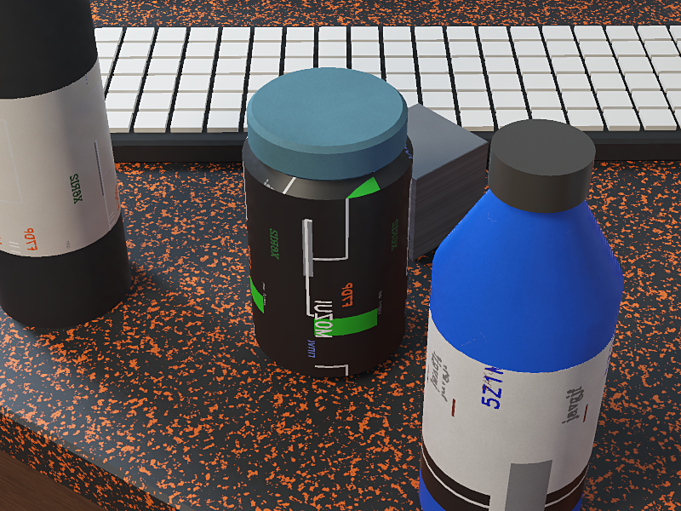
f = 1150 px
The distance from the camera to the surface at (345, 64) comes out to twenty-five inches.
The bottle at (519, 332) has a depth from the camera of thirteen inches.
Looking through the camera, the jar at (328, 219) is about sixteen inches away.
